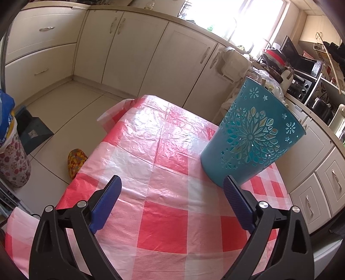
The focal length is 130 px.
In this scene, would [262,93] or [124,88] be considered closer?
[262,93]

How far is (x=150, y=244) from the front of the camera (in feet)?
0.326

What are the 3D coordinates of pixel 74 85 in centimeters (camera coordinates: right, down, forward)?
(-89.4, -50.7, 91.4)

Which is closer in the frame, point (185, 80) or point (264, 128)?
point (264, 128)

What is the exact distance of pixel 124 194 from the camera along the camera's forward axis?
12.9 centimetres

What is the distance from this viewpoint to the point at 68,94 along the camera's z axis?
80.2 centimetres

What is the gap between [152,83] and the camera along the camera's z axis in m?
0.945

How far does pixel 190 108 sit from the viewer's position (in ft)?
3.403

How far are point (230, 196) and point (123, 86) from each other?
110.9 cm

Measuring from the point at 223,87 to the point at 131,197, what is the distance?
0.979 m

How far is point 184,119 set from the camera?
30.7 cm

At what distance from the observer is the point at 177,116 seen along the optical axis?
0.303 m

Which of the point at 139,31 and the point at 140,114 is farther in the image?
the point at 139,31

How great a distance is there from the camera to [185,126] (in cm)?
28.7

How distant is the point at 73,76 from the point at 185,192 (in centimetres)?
140.9

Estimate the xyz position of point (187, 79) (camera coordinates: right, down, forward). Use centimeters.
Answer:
(11.8, -44.3, 89.7)

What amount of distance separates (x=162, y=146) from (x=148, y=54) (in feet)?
2.881
